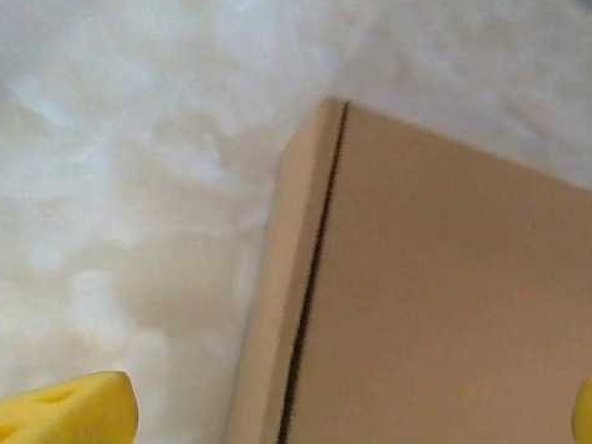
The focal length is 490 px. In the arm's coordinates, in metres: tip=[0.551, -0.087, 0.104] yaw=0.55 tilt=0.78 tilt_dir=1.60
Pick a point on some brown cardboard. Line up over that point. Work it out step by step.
Brown cardboard: pixel (477, 284)
Spot straight below the gripper: (304, 384)
Gap right in the image ≈ 0.053 m
Gap up in the image ≈ 0.026 m
Image right, in the arm's axes = (cos(yaw), sin(yaw)) = (cos(0.55), sin(0.55)) = (0.853, 0.523)
Image up, in the arm's axes = (-sin(yaw), cos(yaw)) = (-0.523, 0.853)
Move = gap right · image right + gap up · image up = 0.053 · (0.853, 0.523) + 0.026 · (-0.523, 0.853) = (0.032, 0.050) m
Target = tip + move = (0.551, -0.087) + (0.032, 0.050) = (0.583, -0.037) m
Distance to move = √(0.032² + 0.050²) = 0.059 m
Lined up to begin with (within 0.02 m)? 0.059 ≥ 0.02, so no
